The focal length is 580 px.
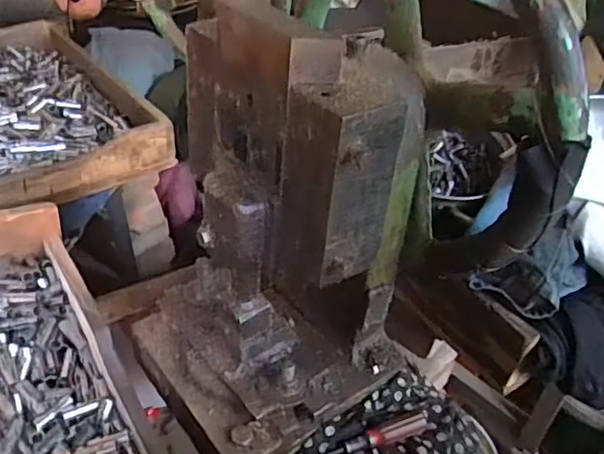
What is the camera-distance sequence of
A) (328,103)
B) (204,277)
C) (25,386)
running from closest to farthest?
(328,103), (25,386), (204,277)

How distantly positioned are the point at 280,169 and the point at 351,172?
0.217ft

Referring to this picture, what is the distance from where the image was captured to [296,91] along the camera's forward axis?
15.08 inches

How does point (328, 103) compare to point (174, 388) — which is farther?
point (174, 388)

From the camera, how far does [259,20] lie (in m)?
0.387

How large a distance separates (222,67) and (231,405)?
30.6 centimetres

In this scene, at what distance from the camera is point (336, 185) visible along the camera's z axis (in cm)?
38.8

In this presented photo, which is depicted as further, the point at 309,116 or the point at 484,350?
the point at 484,350

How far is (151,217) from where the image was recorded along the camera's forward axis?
1077 millimetres

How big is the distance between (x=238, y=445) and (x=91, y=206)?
48.9 cm

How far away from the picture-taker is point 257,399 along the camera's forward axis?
1.784 feet

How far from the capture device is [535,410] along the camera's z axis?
36.26 inches

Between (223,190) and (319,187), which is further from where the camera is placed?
(223,190)

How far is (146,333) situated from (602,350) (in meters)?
0.479

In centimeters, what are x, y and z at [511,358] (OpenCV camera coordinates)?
(22.2, 13.8, 61.7)

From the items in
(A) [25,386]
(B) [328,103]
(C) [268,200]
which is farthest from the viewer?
(A) [25,386]

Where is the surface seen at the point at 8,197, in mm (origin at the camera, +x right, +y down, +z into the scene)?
(-364, -37, 731)

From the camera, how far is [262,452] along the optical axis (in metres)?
0.530

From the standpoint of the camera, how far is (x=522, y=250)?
0.495 metres

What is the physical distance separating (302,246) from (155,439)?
0.225m

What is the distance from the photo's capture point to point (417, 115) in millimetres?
481

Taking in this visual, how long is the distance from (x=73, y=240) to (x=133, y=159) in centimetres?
17.4

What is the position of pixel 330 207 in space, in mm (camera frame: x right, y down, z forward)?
(20, -13, 398)
